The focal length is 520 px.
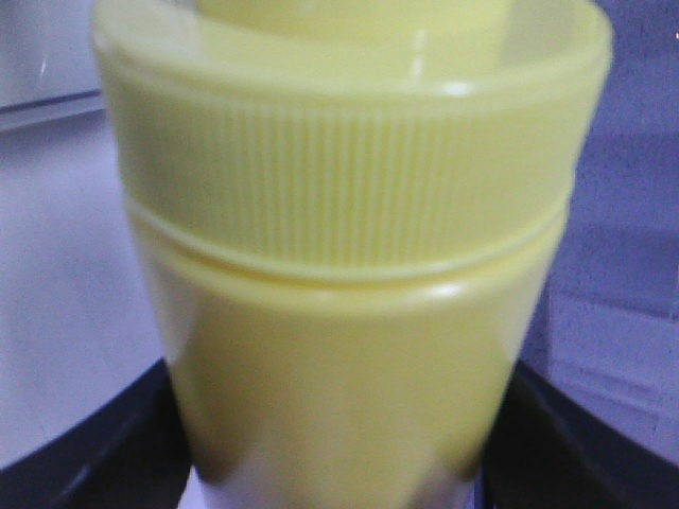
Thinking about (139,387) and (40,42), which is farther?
(40,42)

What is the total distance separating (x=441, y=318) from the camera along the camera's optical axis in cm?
6.7

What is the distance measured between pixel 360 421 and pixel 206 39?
2.09 inches

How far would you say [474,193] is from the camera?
0.063 m

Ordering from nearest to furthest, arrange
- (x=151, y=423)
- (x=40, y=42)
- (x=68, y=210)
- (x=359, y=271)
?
(x=359, y=271) < (x=151, y=423) < (x=40, y=42) < (x=68, y=210)

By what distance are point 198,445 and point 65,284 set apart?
144 mm

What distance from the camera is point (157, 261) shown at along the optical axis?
6.6cm

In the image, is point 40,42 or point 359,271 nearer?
point 359,271

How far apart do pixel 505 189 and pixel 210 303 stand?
0.039m

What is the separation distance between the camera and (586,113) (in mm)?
84

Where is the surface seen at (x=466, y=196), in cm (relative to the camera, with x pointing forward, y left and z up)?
(6.2, -1.5, 0.5)

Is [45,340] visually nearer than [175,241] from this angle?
No

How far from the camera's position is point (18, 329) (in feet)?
0.630

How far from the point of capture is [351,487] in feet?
0.251

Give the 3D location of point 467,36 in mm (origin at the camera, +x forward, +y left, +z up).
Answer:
(88, -22, 34)

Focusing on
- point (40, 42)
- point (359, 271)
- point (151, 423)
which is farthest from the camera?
point (40, 42)

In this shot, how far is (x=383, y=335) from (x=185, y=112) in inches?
1.32

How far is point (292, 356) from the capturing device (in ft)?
0.208

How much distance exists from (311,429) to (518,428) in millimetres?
37

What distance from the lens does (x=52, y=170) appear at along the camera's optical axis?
0.194 meters

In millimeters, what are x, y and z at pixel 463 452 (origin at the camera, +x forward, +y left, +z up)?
(74, -18, -29)

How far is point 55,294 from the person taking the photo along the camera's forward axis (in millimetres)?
200
